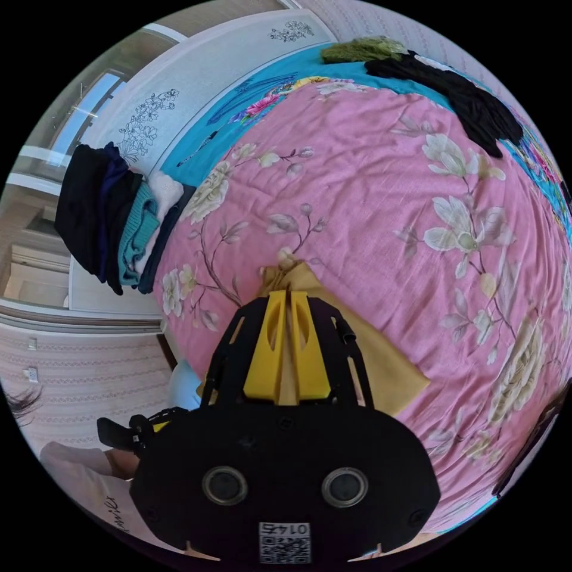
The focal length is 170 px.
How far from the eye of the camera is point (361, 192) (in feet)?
0.701

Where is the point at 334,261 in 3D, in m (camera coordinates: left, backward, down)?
(-0.067, -0.223, -0.042)

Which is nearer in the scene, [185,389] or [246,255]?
[246,255]

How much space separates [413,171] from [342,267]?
0.207 m

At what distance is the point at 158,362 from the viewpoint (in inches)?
50.19

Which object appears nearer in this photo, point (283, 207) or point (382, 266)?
point (382, 266)

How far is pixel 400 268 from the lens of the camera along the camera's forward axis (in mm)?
190

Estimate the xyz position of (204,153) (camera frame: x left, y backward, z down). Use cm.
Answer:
(30.6, -45.6, -51.9)

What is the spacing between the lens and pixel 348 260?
216 millimetres

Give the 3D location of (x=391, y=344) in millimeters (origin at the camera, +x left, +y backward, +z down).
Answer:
(-133, -181, 67)

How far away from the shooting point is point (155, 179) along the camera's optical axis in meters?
0.327

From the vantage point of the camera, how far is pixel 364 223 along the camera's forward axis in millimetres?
210

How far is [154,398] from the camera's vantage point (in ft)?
3.153

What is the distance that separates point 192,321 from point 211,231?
8.02 inches

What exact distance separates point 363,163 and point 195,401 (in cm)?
67.3

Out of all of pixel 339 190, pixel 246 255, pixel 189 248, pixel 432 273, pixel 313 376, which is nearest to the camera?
pixel 313 376

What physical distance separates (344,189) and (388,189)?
0.228 ft

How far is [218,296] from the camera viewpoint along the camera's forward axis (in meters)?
0.302

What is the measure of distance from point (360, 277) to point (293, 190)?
0.610ft

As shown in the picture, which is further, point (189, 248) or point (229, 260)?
point (189, 248)

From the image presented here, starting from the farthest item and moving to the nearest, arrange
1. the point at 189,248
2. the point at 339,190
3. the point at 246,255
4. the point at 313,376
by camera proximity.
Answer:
the point at 189,248 > the point at 246,255 > the point at 339,190 > the point at 313,376

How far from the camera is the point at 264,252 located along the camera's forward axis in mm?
266

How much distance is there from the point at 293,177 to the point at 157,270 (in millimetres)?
493
